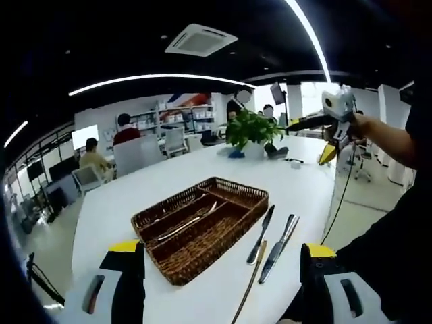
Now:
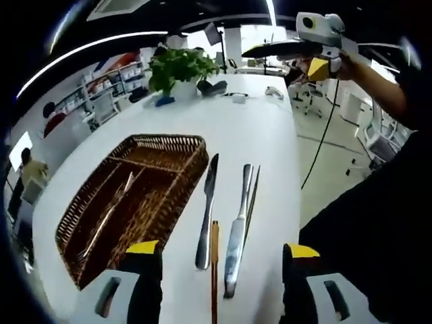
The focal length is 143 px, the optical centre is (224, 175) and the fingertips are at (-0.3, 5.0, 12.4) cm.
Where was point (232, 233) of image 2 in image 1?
[273, 249]
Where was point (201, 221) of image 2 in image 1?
[256, 240]
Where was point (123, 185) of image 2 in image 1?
[206, 208]
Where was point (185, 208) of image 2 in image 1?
[248, 231]
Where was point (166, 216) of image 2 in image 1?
[235, 232]
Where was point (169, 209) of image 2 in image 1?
[239, 229]
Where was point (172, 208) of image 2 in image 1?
[241, 229]
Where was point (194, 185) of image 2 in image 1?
[256, 220]
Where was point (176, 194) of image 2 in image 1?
[245, 221]
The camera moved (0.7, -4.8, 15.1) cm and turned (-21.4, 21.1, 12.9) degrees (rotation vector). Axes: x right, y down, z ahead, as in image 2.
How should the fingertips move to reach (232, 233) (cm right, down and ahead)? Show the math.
In image 1: (273, 249)
Lens distortion: too large to triangulate
Depth by eye ≈ 18.6 cm
Right of the camera ≈ 1.2 cm
Down from the camera ≈ 8.1 cm
Offset = (right, down, depth) - fingertips = (1.2, 8.1, 18.6) - (-0.3, 5.0, 12.4) = (1.5, 3.1, 6.2) cm
Between the fingers? no
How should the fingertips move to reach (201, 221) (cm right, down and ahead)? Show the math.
In image 1: (256, 240)
Lens distortion: too large to triangulate
Depth by eye ≈ 20.2 cm
Right of the camera ≈ -3.3 cm
Down from the camera ≈ 6.9 cm
Offset = (right, down, depth) - fingertips = (-3.3, 6.9, 20.2) - (-0.3, 5.0, 12.4) = (-3.0, 1.9, 7.8) cm
Between the fingers? no
